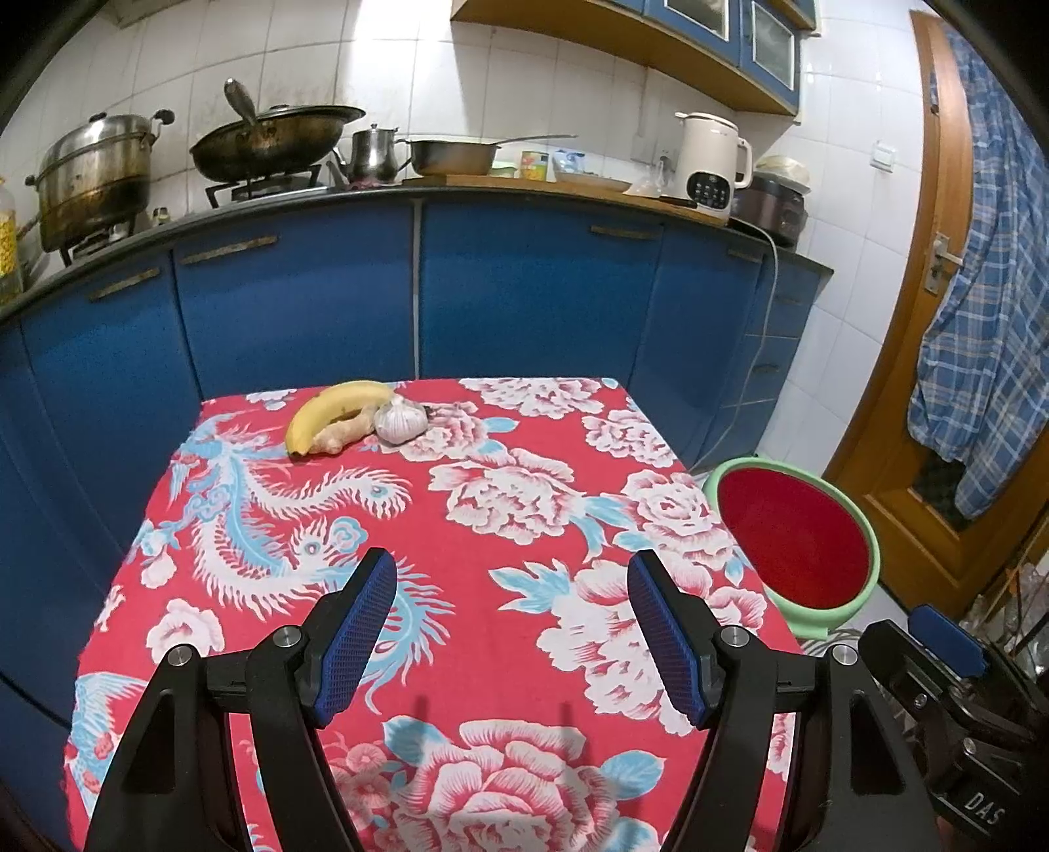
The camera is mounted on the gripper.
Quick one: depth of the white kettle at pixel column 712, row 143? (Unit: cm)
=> It's about 68.2 cm away.
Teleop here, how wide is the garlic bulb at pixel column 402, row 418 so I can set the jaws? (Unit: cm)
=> The garlic bulb at pixel column 402, row 418: about 5.1 cm.
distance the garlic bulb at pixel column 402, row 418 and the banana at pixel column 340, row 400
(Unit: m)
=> Just about 0.086 m.
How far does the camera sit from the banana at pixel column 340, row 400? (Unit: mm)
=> Estimated at 404 mm.
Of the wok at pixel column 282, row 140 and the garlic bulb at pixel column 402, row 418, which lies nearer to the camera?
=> Pretty sure it's the garlic bulb.
